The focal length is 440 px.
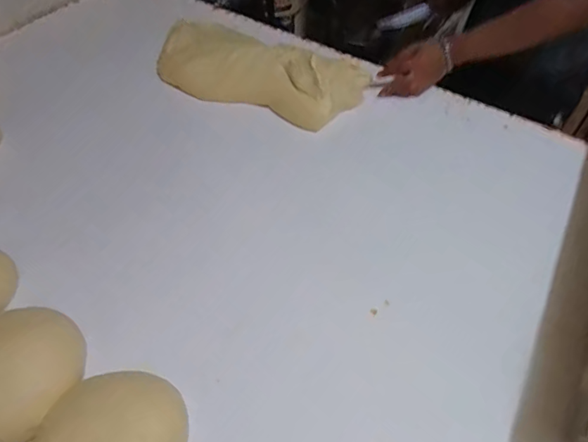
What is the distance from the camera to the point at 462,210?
2.968 feet

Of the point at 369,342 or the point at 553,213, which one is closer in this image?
the point at 553,213

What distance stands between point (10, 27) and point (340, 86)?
33.36 inches

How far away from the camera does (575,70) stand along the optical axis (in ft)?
3.140

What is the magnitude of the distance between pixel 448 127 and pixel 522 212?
0.736ft

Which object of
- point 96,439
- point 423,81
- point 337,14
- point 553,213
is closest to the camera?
point 96,439

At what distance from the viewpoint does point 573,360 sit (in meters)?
0.593

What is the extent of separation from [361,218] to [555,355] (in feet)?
1.484

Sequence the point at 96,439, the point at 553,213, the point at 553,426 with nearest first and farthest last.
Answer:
the point at 96,439, the point at 553,426, the point at 553,213

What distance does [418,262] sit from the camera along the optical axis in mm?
924

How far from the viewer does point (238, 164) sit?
94.9 cm

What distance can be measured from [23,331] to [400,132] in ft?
2.452

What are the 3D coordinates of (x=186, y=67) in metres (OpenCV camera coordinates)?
(-0.225, -0.320, 0.927)

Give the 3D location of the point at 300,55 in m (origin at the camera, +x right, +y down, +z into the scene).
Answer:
(0.013, -0.324, 0.873)

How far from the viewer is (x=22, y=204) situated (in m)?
0.877

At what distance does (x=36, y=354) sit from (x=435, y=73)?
2.824ft

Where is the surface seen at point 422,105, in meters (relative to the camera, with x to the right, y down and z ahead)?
(0.270, -0.243, 0.935)

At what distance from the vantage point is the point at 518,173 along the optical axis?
0.873 m

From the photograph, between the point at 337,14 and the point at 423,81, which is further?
the point at 337,14

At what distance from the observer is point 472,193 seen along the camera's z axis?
89.7cm

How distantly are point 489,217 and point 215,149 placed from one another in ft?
1.887

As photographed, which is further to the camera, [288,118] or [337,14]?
[337,14]

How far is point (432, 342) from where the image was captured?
88.4 cm
